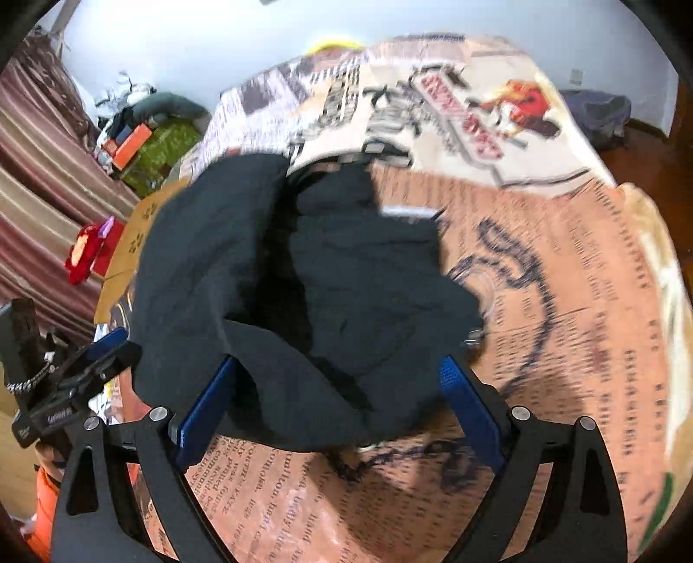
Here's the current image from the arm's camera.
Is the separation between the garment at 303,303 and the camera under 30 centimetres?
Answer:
yes
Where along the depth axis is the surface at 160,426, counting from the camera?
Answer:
about 6 centimetres
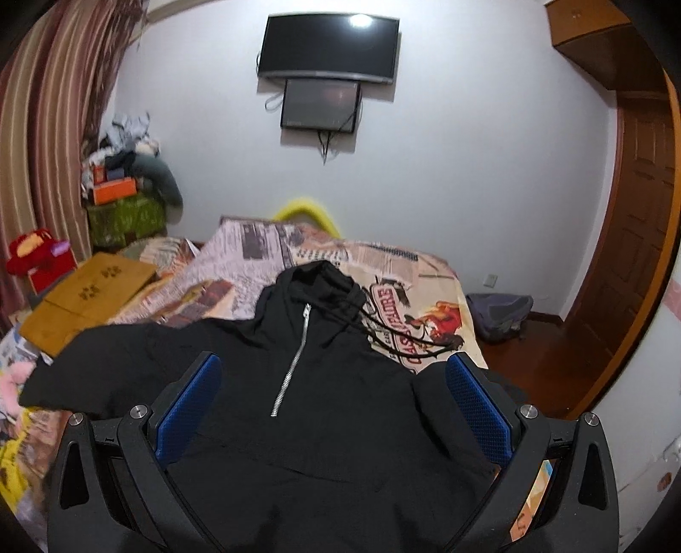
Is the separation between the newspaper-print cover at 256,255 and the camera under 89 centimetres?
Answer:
yes
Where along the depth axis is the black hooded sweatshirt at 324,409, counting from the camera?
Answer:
about 32 centimetres
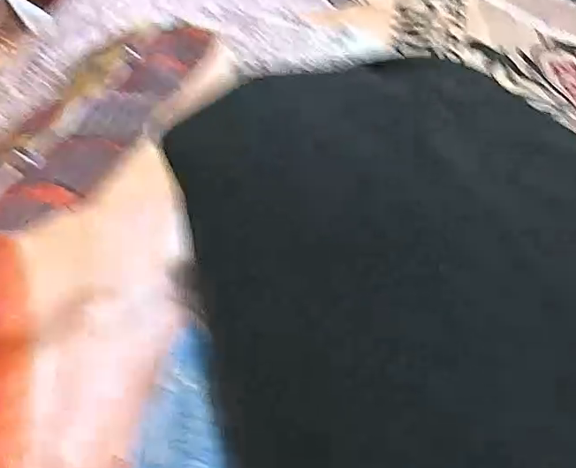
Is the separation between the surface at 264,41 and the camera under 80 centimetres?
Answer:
yes
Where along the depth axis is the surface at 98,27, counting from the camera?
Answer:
about 40 centimetres
